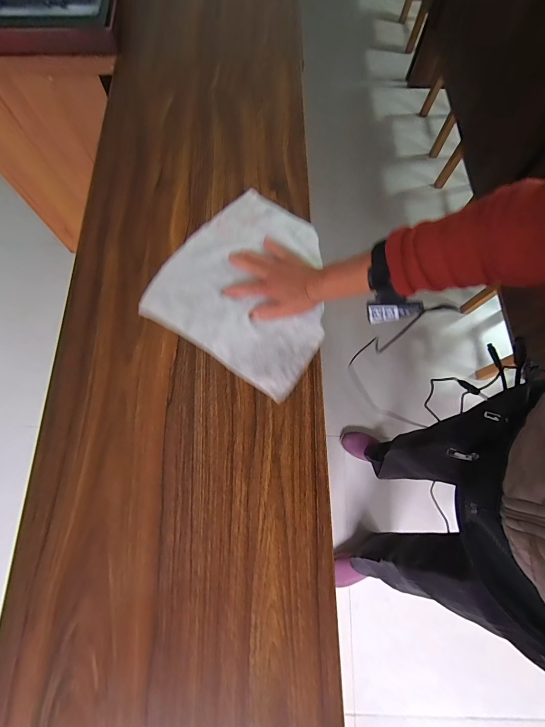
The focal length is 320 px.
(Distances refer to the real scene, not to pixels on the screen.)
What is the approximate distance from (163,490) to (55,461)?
150 millimetres

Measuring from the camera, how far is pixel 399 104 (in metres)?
2.044

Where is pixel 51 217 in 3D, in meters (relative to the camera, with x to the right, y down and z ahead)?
(-0.908, -0.599, 1.326)

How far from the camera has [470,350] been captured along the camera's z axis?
4.593 feet

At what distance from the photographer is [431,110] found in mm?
2032

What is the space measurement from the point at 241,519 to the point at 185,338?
273mm

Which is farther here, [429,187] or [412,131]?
[412,131]

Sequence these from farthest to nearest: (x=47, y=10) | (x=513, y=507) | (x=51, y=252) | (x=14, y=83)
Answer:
(x=51, y=252)
(x=14, y=83)
(x=47, y=10)
(x=513, y=507)

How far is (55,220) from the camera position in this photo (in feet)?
4.393

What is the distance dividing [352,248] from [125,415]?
153.7 centimetres

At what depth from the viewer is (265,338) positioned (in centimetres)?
50.1

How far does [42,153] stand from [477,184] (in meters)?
1.668

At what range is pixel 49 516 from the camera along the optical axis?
40.9 cm

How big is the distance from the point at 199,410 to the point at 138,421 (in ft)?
0.287

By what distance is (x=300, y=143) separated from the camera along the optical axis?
0.652 metres

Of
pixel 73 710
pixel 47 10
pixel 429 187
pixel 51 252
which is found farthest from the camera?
pixel 429 187

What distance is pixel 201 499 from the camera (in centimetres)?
43.3

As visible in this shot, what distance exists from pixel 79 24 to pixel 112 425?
840mm

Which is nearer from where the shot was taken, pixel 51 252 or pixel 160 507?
pixel 160 507

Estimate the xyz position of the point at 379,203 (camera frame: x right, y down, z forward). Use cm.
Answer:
(56.9, -84.7, 171.1)

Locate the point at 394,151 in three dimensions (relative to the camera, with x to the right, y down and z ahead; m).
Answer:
(0.705, -1.219, 1.855)

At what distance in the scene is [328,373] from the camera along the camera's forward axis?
1.284m

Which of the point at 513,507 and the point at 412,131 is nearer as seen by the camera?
the point at 513,507
